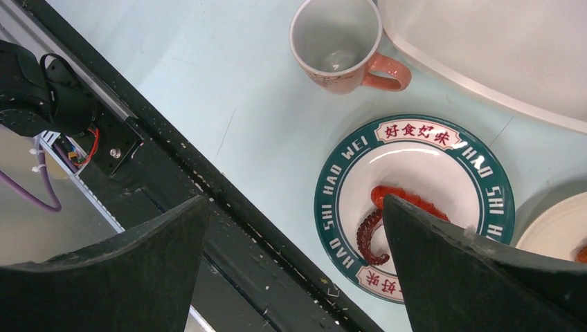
Would a 60 millimetres advance along the gripper axis leave the fingertips short of the level of the green-rimmed plate at x=412, y=152?
A. Yes
B. No
A
From what you can see on screen, is the green-rimmed plate at x=412, y=152 up or down from the pink-handled mug at x=335, y=29?
A. up
B. down
B
Relative to the gripper, is the pink-handled mug at x=335, y=29 on the right or the left in this photo?
A. right
B. left
A
Select right or left: which side of the green-rimmed plate at x=412, y=152 is the gripper on in the image?
A. right
B. left
B
